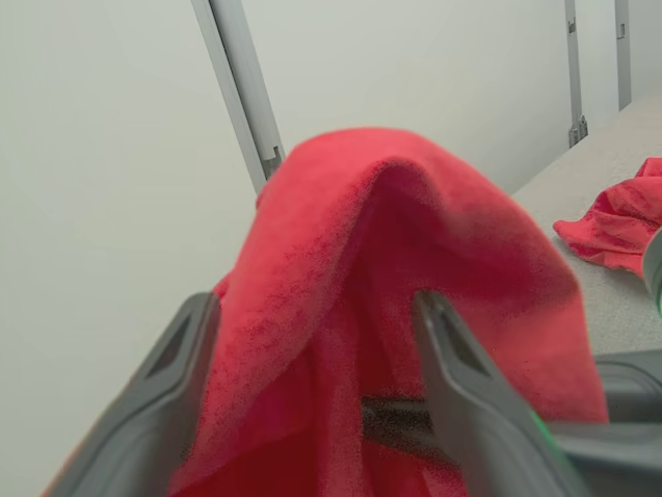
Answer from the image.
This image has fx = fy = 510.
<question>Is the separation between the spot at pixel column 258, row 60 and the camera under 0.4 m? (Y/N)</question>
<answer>N</answer>
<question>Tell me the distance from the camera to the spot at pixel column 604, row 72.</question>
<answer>1.456 m</answer>
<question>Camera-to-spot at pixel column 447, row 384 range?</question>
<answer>0.077 m</answer>
